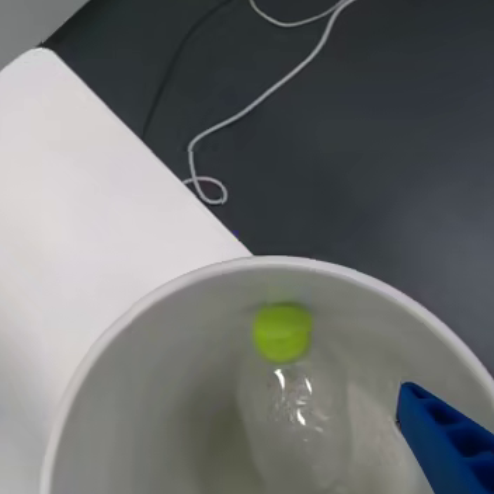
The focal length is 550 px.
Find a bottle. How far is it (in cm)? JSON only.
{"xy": [294, 407], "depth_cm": 42.3}
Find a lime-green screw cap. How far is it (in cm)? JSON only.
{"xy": [277, 333], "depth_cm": 28.5}
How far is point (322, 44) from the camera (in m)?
1.414
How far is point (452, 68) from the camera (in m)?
1.291
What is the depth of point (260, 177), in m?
1.321
